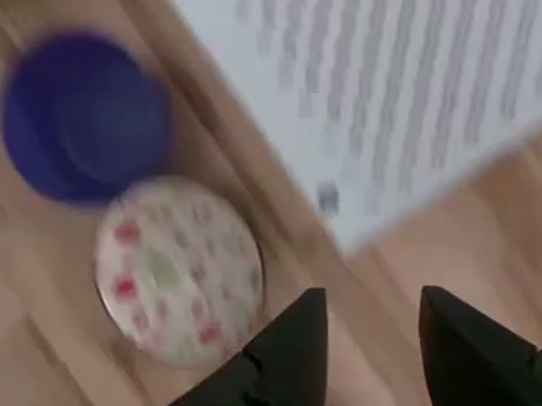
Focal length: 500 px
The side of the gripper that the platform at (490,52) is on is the right.
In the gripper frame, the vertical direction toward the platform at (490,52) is up.
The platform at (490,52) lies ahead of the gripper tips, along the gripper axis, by 11.1cm.
